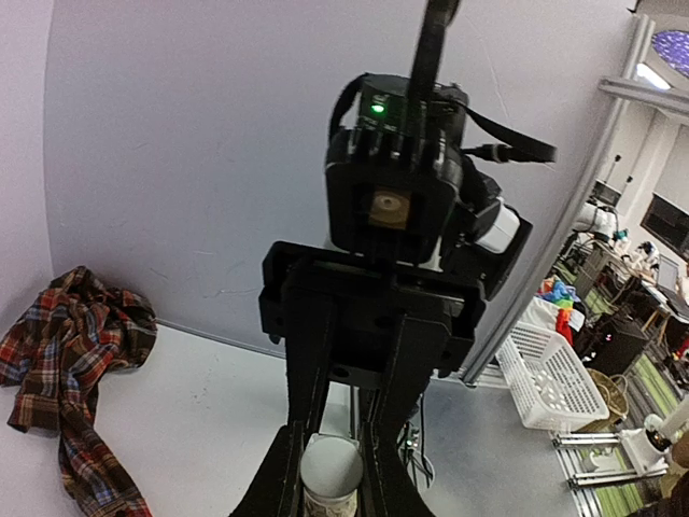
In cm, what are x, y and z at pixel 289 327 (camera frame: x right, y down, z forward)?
(-1.8, 2.9, 13.9)

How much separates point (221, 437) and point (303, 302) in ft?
1.769

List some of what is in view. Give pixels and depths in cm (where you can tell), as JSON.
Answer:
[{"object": "plaid shirt", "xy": [66, 355], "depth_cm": 47.5}, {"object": "table", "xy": [193, 414], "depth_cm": 57.5}, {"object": "white cap", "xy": [331, 464], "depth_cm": 7.5}, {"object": "white basket", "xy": [550, 378]}]

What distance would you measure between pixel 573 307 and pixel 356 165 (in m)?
1.429

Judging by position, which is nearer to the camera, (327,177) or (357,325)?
(327,177)

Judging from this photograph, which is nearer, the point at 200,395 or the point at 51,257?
the point at 200,395

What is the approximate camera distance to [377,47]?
1.638ft

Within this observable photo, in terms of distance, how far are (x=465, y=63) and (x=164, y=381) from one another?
30.14 inches

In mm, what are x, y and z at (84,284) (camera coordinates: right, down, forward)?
(-526, 68, 644)

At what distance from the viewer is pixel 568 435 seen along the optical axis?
701 mm

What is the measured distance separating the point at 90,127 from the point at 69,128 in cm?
5.7

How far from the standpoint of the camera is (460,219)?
0.246 metres

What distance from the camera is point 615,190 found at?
166.51 inches

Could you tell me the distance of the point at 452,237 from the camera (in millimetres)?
246

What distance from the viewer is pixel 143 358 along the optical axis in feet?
1.998

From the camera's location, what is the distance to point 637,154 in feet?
12.923

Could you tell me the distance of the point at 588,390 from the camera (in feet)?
2.508

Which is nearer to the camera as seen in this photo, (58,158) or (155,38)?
(155,38)
